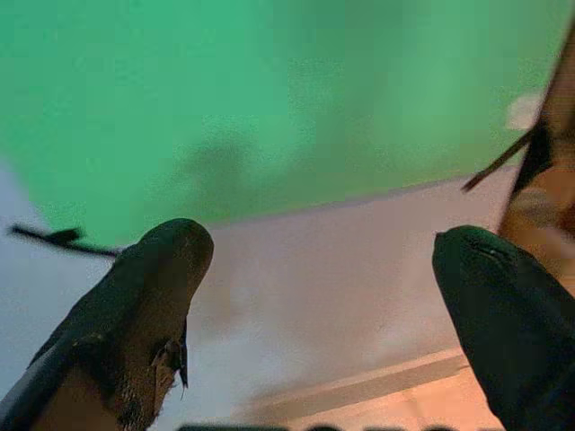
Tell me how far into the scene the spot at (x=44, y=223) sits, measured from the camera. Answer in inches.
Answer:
15.5 in
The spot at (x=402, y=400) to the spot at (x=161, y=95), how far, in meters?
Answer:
0.791 m
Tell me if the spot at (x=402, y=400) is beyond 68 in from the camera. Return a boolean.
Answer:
false
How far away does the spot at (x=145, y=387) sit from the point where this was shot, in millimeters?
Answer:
69 mm
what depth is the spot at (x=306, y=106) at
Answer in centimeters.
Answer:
37.1 cm
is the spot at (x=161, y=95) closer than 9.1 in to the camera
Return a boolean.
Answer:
false
